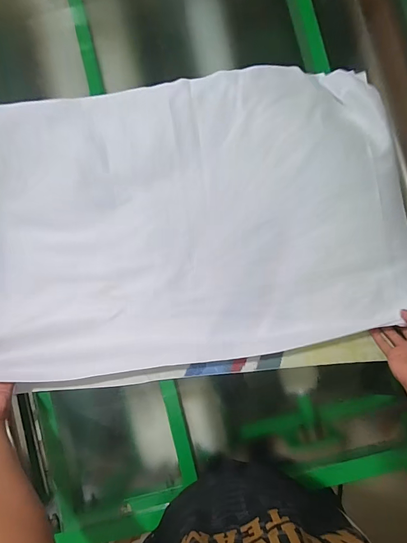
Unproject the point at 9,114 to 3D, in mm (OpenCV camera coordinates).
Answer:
(-367, -287, 708)

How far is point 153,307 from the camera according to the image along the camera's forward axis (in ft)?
2.21

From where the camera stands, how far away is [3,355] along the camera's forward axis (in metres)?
0.60

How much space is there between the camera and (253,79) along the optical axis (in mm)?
720

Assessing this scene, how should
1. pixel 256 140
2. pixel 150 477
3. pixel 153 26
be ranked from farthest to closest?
pixel 153 26 → pixel 150 477 → pixel 256 140

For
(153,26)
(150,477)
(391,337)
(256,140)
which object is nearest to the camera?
(391,337)

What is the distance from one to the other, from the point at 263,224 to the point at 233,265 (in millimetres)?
100

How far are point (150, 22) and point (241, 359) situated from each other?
1.19 m

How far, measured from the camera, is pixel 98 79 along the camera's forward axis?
2.651 ft

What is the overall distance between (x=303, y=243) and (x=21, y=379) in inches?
23.23

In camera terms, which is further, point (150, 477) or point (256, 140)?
point (150, 477)

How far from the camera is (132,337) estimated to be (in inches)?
25.92

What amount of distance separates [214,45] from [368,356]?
1.04 meters

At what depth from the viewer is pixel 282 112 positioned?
698 millimetres

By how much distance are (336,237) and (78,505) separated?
73.9 cm

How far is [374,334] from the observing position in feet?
2.10

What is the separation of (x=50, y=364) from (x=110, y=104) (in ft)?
1.71

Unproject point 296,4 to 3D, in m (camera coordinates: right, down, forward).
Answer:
(0.200, -0.551, 0.818)

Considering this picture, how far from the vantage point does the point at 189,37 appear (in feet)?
3.96

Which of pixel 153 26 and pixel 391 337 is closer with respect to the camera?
pixel 391 337

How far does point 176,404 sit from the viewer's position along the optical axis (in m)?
0.64

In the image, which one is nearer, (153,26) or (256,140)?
(256,140)

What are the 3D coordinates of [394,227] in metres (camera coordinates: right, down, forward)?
(0.371, -0.078, 0.665)
